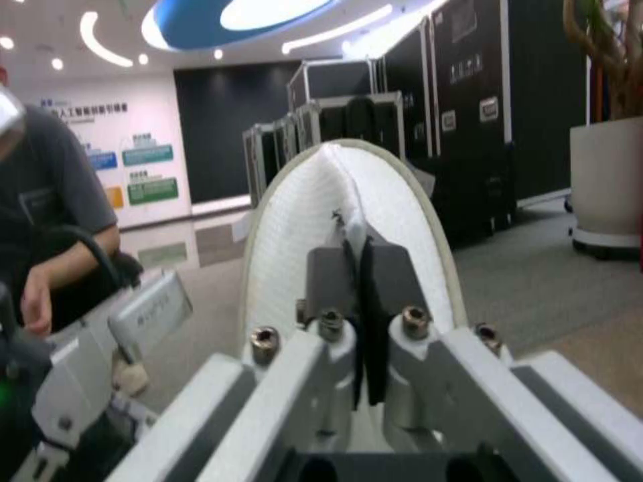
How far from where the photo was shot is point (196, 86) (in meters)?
5.974

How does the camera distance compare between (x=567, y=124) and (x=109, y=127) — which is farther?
(x=109, y=127)

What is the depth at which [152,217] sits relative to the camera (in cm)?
606.1

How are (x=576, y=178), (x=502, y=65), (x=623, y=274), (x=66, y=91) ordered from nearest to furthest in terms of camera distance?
(x=623, y=274), (x=576, y=178), (x=502, y=65), (x=66, y=91)

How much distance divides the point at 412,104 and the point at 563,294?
6.717 feet

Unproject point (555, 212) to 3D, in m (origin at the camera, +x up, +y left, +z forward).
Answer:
(0.159, -1.725, 2.339)

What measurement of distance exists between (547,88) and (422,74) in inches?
37.92

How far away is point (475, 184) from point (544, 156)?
0.677 m

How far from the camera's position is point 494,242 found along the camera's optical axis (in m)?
1.963

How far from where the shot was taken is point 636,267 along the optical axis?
128.2 cm

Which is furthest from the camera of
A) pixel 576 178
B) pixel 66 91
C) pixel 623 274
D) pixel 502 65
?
pixel 66 91

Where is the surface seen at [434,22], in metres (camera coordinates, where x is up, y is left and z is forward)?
(1.322, -0.917, 2.576)

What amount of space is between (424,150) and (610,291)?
6.132ft

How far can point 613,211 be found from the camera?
135.0 cm

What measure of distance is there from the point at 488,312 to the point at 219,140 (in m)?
5.693

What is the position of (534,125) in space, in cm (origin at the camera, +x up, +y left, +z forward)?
(56.9, -140.2, 208.7)

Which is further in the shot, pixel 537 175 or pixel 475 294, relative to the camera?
pixel 537 175

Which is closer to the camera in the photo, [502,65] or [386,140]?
[386,140]

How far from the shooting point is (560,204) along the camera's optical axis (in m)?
2.421

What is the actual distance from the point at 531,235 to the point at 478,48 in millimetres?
1013

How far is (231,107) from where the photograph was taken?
19.912 ft

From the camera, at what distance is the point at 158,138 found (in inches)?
236.45

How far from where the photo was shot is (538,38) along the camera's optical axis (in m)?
2.065
